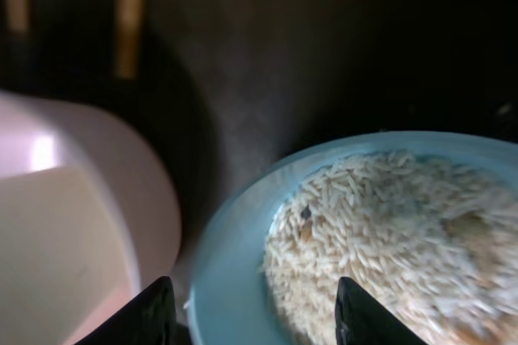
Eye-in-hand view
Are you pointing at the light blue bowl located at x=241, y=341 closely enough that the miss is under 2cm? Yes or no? No
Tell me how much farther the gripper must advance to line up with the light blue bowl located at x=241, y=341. Approx. 14mm
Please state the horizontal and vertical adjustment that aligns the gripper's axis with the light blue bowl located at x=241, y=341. 3mm to the left, 31mm down
